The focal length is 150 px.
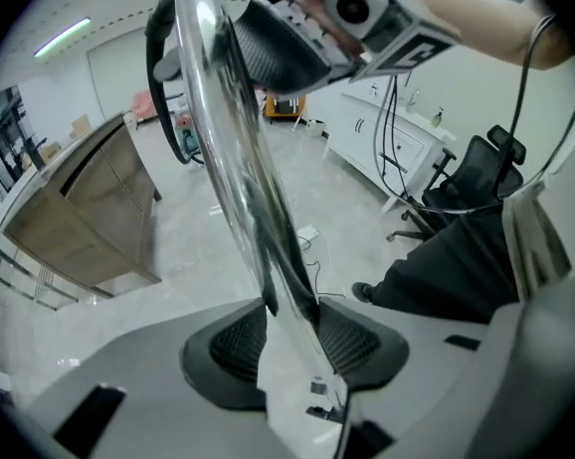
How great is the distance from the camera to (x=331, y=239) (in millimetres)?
1002

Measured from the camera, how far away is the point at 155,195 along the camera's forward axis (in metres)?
1.00

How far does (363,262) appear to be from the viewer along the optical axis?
923 millimetres

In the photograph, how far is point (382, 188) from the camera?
1174mm

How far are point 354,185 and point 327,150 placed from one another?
537mm

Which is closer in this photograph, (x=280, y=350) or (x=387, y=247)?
(x=280, y=350)

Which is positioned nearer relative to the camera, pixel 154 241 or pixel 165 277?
pixel 165 277

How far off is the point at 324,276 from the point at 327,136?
214.0 centimetres

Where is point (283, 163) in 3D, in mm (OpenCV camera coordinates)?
(-48, -699, 1505)

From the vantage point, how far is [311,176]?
55.65 inches

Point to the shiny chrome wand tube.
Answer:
[232,163]

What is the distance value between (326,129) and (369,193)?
53.99 inches

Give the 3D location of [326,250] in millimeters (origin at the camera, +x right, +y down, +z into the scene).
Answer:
(254, 139, 950)

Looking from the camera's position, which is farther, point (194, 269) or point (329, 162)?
point (329, 162)

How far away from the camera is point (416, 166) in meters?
0.83

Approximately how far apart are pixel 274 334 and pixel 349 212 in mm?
1020

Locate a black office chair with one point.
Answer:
(480, 167)

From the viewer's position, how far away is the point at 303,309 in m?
0.10

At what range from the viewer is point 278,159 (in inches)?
61.04
